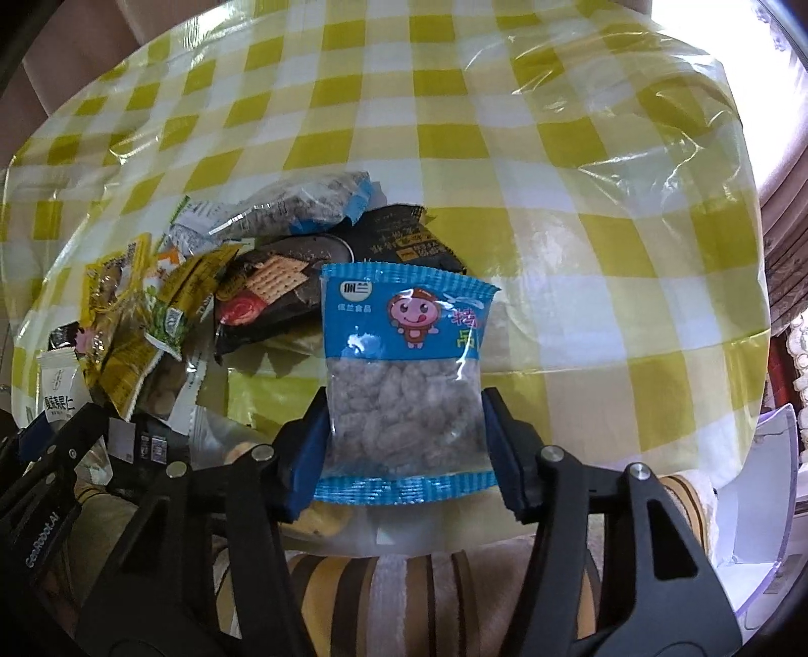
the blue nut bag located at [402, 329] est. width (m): 0.06
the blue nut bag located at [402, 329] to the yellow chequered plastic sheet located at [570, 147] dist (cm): 23
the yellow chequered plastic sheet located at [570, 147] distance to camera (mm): 212
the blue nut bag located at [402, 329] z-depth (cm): 11
